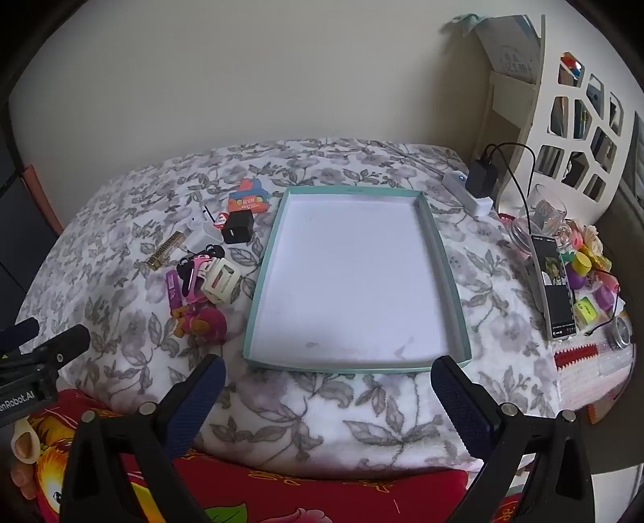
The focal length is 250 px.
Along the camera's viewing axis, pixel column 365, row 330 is 26.9 cm out.
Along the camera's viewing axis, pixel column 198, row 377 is 8.1 cm out.
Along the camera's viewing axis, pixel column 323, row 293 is 30.0 cm out.
